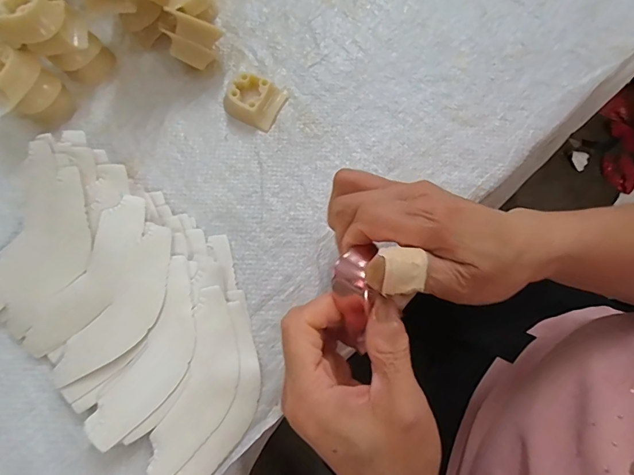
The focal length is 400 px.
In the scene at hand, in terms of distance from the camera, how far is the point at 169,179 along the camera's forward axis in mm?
308

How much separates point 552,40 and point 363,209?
10.93 inches

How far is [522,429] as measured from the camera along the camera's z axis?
0.256 m

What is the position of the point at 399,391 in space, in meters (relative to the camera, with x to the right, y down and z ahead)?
(0.037, 0.069, 0.180)

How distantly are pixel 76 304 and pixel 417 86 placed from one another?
303 mm

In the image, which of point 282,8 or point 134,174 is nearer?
point 134,174

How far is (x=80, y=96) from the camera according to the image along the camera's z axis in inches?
13.01

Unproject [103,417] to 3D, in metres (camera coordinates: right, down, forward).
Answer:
(-0.130, 0.110, 0.245)

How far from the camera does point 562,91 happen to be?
33.3 cm

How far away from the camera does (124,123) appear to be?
1.051ft

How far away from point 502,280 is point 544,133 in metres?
0.180

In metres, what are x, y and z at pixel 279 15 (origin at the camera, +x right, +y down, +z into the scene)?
(-0.033, -0.194, 0.352)

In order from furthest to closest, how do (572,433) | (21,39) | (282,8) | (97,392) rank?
(282,8)
(21,39)
(97,392)
(572,433)

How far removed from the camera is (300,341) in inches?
7.53

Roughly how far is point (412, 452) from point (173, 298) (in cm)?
17.2

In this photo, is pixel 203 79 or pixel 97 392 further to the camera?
pixel 203 79

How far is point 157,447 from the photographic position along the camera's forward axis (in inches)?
9.73

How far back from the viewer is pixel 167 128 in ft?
1.050

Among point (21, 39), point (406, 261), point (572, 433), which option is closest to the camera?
point (406, 261)

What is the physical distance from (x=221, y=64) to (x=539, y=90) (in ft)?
0.867

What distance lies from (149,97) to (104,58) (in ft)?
0.187

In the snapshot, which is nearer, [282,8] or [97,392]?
[97,392]

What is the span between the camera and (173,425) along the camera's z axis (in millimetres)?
250
